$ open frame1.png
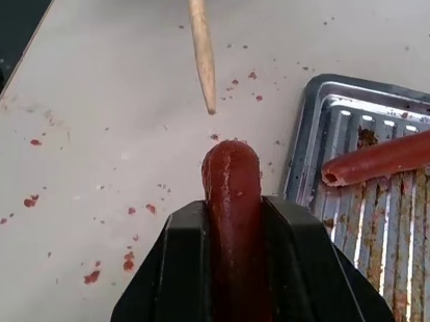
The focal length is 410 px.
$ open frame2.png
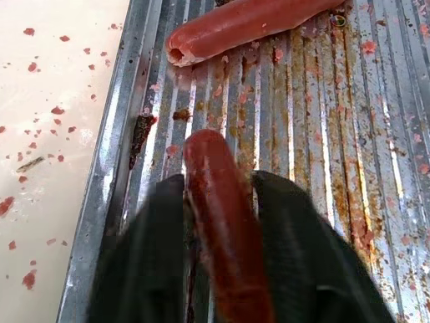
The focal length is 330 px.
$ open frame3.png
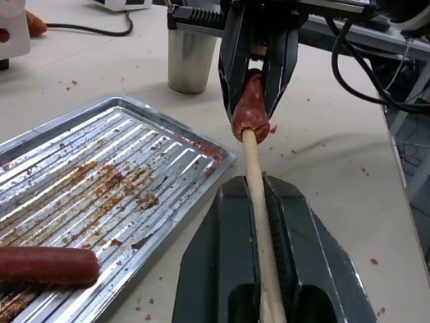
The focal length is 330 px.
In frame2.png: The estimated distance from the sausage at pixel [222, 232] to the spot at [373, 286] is 36 mm.
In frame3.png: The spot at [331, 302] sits 56 mm from the camera.
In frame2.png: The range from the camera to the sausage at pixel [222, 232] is 86 mm.
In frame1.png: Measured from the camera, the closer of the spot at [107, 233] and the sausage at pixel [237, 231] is the sausage at pixel [237, 231].
